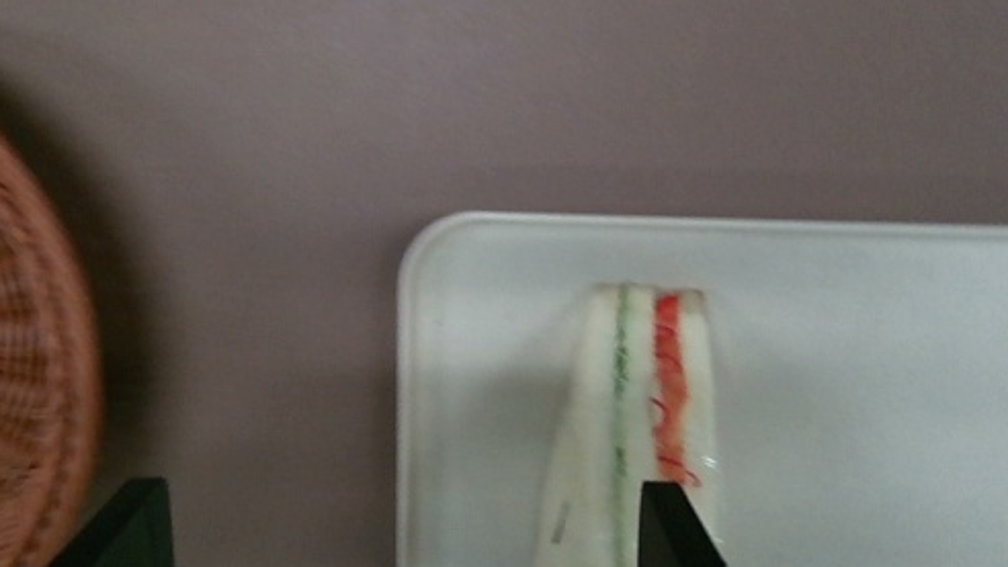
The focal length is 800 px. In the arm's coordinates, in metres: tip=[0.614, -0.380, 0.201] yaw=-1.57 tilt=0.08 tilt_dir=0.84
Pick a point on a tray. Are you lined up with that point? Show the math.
Tray: at (918, 377)
Spot straight below the gripper: (466, 302)
Error right in the image: about 0.201 m
Error up in the image: about -0.034 m
Image right, in the arm's axes = (cos(yaw), sin(yaw)) = (cos(-1.57), sin(-1.57)) = (0.001, -1.000)
Image up, in the arm's axes = (-sin(yaw), cos(yaw)) = (1.000, 0.001)
Move = error right * image right + error up * image up = 0.201 * (0.001, -1.000) + (-0.034) * (1.000, 0.001) = (-0.034, -0.201) m
Target = tip + move = (0.614, -0.380) + (-0.034, -0.201) = (0.580, -0.581) m
Distance to move = sqrt((-0.034)^2 + (-0.201)^2) = 0.204 m
Lined up (within 0.02 m)? 0.204 >= 0.02, so no
